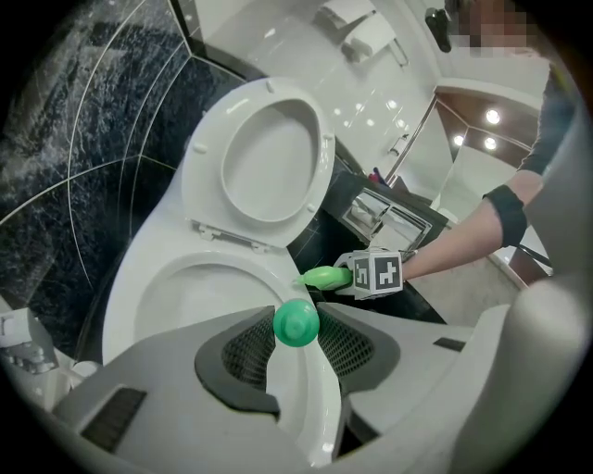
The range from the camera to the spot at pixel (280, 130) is 31 cm.
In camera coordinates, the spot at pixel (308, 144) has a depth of 34 cm.
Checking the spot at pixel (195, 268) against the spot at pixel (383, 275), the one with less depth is the spot at pixel (383, 275).
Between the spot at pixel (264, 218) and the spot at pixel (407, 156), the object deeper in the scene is the spot at pixel (407, 156).
